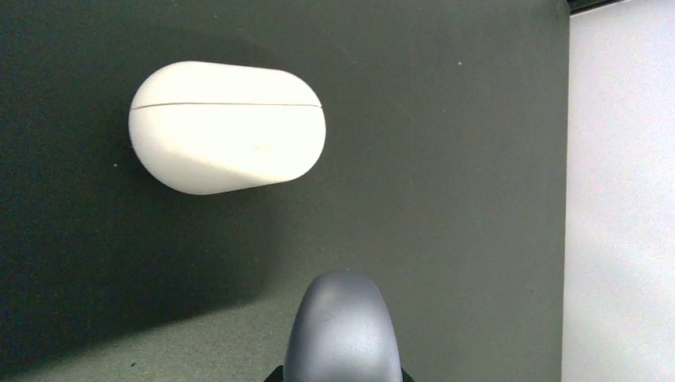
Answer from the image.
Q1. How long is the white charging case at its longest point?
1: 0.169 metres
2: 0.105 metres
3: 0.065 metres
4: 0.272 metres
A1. 3: 0.065 metres

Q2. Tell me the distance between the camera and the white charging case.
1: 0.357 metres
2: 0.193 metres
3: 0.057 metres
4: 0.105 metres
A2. 4: 0.105 metres

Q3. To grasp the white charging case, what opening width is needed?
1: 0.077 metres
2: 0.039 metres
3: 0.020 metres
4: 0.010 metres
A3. 2: 0.039 metres

